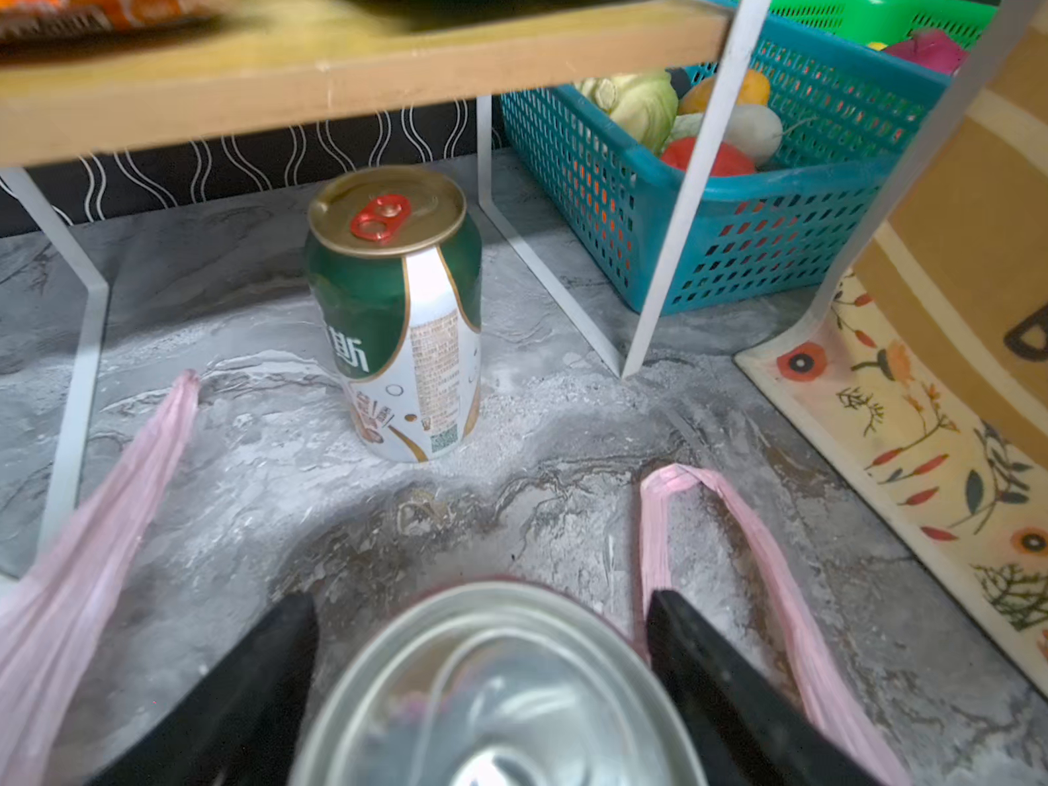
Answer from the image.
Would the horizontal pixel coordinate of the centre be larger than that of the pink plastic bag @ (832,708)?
no
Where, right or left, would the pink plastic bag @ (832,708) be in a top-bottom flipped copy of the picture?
right
